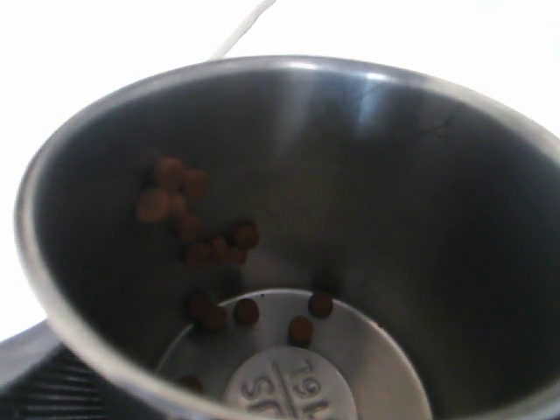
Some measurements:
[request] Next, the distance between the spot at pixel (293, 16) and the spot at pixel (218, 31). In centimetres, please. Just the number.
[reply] 9.2
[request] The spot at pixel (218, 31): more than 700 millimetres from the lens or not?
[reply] no
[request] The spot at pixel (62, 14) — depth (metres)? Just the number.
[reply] 0.315
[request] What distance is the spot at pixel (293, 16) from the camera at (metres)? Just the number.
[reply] 0.513
